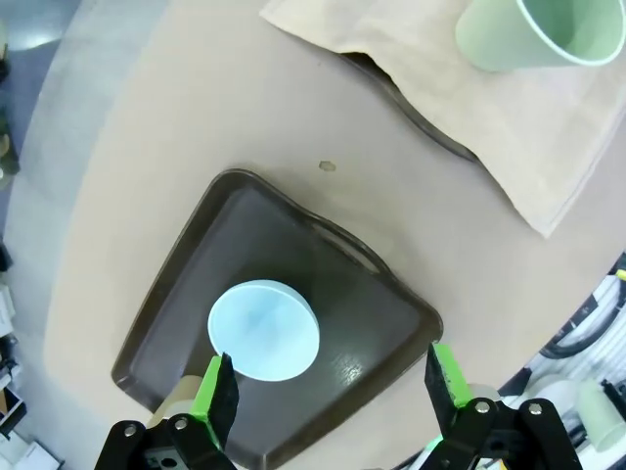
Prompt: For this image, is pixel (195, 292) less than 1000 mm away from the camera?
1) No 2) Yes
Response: 2)

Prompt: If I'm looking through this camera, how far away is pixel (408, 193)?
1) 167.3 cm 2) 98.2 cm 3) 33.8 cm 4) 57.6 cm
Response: 3)

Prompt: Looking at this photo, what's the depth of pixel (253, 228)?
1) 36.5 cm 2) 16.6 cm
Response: 1)

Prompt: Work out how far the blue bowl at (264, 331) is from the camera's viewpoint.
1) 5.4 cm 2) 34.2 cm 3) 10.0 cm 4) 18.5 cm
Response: 2)

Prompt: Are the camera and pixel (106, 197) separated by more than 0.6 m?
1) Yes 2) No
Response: 2)

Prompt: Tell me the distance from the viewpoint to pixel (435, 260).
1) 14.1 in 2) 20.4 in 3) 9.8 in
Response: 1)

